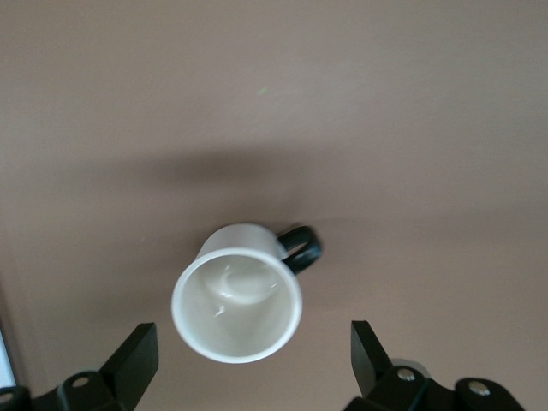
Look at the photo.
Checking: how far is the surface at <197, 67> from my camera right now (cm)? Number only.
28.4

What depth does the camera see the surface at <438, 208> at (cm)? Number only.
31.8

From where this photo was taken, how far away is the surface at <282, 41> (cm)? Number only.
28.1

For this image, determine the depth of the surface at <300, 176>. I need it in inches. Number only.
12.1

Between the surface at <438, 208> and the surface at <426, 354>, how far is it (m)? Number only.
0.161

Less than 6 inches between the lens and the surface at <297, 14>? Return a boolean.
False

